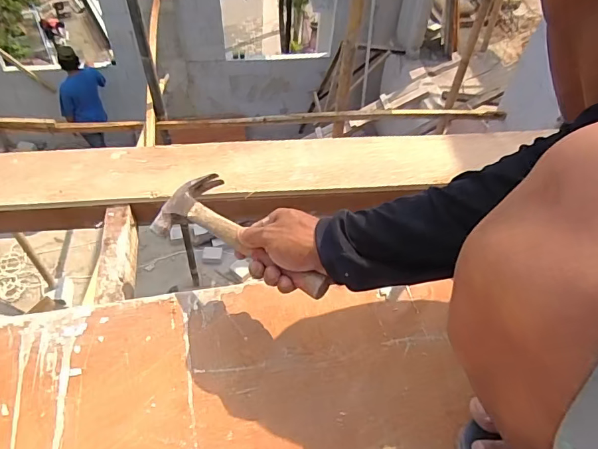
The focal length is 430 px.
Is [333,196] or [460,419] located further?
[333,196]

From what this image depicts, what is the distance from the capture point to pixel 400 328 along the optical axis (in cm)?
53.8

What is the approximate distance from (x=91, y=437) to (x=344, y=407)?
0.878ft

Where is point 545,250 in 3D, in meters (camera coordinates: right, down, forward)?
(0.083, 0.009, 0.150)

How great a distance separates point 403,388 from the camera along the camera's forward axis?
49.0 cm

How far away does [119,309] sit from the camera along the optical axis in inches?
20.91

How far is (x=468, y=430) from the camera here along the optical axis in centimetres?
44.2

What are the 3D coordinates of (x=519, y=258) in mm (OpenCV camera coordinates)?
(78, 12, 157)

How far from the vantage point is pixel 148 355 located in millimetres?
497

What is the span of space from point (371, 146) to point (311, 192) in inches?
6.01

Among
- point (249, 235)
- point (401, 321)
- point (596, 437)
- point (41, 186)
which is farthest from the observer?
point (41, 186)

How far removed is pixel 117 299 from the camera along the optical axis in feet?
1.834

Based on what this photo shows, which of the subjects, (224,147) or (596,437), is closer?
(596,437)

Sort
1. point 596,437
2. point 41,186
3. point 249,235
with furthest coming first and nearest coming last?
point 41,186
point 249,235
point 596,437

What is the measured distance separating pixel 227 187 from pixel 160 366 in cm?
28.8

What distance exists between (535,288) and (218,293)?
452 mm

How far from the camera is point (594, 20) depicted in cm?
34.8

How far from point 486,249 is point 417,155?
0.602 meters

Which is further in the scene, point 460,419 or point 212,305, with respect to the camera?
point 212,305

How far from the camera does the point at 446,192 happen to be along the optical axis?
0.376 metres

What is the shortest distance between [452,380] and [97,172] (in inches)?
23.37

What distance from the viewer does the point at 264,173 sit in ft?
2.290

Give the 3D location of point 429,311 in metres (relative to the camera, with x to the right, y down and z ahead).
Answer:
(0.163, 0.110, 0.555)
